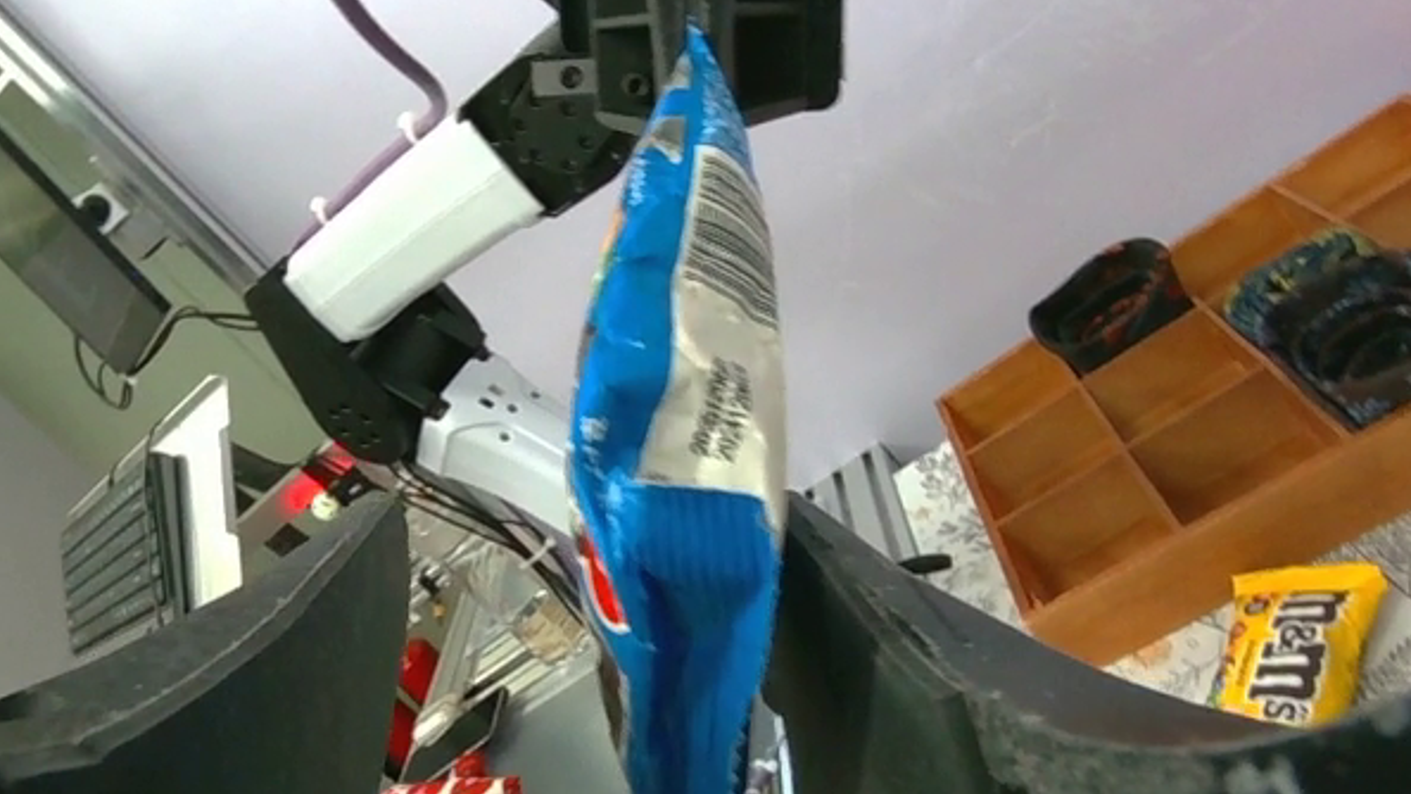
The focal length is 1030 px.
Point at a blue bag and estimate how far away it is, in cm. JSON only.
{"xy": [673, 467], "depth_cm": 10.2}
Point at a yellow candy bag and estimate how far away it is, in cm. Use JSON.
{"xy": [1302, 621], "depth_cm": 44.8}
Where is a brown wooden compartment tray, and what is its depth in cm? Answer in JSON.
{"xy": [1162, 476], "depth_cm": 56.9}
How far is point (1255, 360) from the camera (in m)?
0.551
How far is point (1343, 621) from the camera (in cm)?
43.9
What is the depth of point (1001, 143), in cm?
75.7
